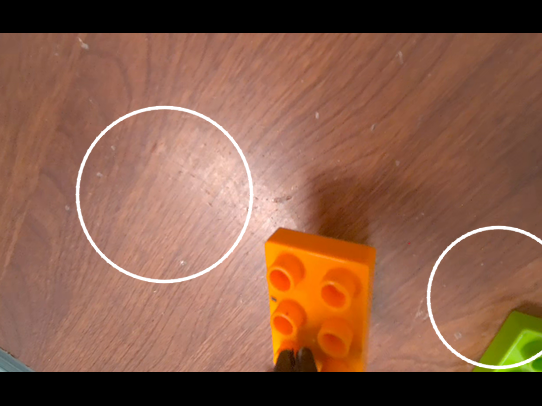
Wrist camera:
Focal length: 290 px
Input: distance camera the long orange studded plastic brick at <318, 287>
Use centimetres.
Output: 8.4
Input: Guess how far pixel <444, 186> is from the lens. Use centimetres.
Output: 9.7
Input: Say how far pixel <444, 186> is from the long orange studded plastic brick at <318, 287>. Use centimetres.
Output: 5.6
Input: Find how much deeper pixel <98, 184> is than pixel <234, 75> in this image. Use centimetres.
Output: 3.2
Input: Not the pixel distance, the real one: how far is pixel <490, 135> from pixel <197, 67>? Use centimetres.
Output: 9.9
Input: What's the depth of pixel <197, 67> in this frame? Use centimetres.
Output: 10.5
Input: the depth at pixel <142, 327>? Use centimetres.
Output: 16.3
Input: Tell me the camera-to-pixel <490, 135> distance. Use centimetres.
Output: 8.7
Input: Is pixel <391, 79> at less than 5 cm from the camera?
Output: nope
